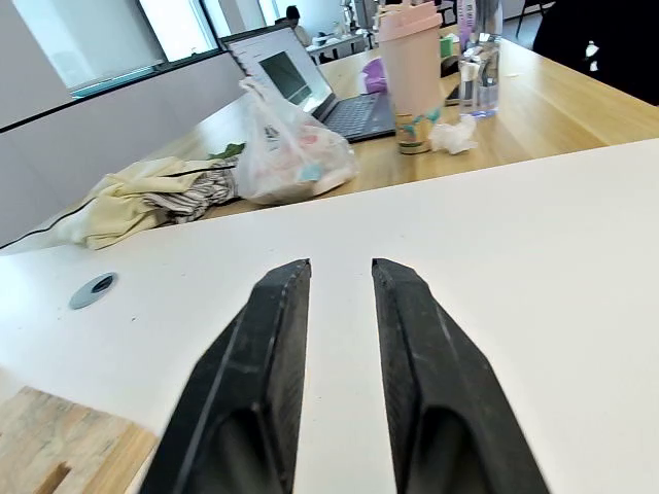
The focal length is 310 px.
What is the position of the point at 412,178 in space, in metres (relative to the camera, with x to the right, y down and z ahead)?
(0.105, -0.110, 0.429)

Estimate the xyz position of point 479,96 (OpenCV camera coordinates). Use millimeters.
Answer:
(214, -242, 467)

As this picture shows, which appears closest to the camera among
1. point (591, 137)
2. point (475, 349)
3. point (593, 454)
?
point (475, 349)

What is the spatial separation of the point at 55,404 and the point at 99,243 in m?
0.341

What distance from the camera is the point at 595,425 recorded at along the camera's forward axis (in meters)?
0.153

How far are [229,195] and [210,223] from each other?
3.94 inches

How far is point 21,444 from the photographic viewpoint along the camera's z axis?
0.201 metres

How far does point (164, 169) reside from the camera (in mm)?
534

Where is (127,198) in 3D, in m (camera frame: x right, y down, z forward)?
(-0.324, -0.094, 0.487)

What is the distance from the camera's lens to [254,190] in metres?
0.474

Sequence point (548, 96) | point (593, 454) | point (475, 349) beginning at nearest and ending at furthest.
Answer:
point (475, 349) → point (593, 454) → point (548, 96)

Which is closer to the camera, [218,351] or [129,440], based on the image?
[218,351]

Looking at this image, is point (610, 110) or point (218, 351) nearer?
point (218, 351)

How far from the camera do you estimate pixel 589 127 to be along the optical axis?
0.403 m

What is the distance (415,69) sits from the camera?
40.1 cm

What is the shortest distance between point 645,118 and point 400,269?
0.504m

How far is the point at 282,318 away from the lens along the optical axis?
68mm

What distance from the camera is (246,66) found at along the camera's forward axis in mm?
558

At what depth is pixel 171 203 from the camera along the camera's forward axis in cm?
50.6

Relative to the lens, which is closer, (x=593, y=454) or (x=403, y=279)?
(x=403, y=279)

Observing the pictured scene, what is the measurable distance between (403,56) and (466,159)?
0.510ft

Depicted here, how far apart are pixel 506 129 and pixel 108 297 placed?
580 millimetres
